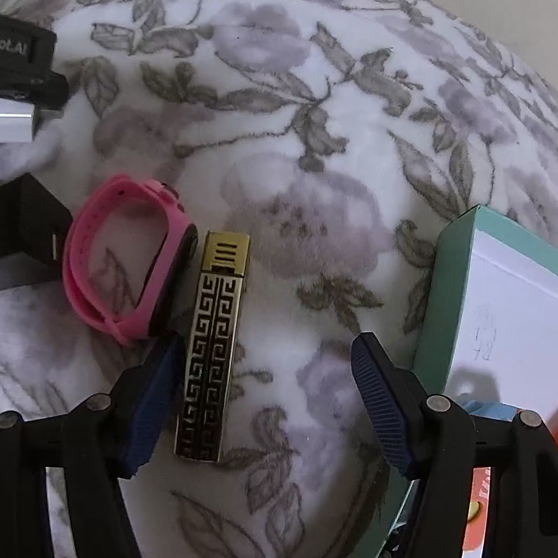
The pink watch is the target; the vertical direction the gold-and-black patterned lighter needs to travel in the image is up.
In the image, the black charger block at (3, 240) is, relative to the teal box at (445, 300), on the left.
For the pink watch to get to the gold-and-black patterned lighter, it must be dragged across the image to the right.
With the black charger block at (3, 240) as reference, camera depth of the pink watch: farther.
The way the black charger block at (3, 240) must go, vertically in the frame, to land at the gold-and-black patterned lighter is down.
